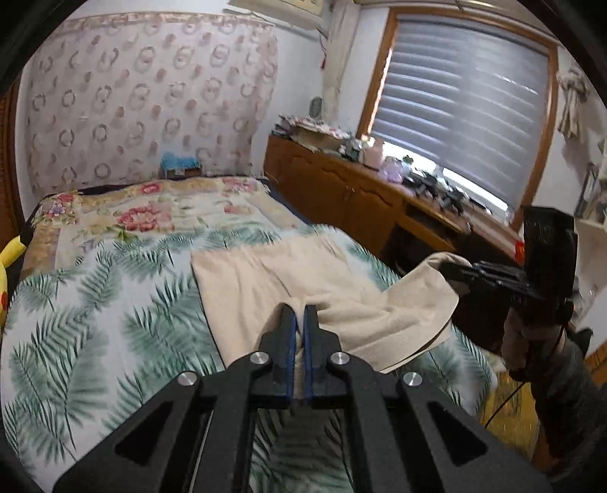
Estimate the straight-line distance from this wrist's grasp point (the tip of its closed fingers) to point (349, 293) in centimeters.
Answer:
21.4

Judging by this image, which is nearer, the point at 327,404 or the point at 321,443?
the point at 327,404

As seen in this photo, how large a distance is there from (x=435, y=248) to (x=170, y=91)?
2180 millimetres

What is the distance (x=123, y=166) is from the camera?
1.387 m

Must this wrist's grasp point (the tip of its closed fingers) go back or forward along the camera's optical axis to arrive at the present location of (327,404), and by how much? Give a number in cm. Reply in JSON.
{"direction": "back", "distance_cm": 6.5}

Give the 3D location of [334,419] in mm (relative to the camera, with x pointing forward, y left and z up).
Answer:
(188, -33, -168)

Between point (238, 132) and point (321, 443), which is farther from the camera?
point (238, 132)

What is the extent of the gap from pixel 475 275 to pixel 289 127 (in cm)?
204.2

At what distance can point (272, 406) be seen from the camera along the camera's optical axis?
6.6 cm

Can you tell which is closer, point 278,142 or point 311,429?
point 311,429

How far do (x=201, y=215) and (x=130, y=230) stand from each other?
33.9 cm

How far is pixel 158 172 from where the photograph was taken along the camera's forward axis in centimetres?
161.7

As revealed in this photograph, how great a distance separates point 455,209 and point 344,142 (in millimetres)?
1034

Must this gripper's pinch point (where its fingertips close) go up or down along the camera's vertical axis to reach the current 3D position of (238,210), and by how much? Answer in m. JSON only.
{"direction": "up", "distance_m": 0.239}

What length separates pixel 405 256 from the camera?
1.537m

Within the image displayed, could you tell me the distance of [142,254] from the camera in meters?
0.313

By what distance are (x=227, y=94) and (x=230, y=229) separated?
1.447 metres

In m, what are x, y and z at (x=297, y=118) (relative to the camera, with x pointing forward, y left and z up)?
(1.794, 0.038, 1.165)

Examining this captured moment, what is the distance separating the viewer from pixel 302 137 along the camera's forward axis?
5.905ft

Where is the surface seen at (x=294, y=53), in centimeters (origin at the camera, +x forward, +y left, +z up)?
(164.8, 6.8, 192.6)

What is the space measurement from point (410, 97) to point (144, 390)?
2137mm

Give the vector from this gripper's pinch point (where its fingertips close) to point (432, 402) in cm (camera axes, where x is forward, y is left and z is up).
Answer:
(-7.8, -4.1, -1.2)

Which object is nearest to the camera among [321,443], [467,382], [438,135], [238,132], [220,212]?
[321,443]

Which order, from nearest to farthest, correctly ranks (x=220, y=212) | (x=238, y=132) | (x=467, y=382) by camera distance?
1. (x=467, y=382)
2. (x=220, y=212)
3. (x=238, y=132)

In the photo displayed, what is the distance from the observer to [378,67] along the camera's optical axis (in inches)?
57.18

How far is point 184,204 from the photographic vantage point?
1.038 metres

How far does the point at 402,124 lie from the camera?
156.0cm
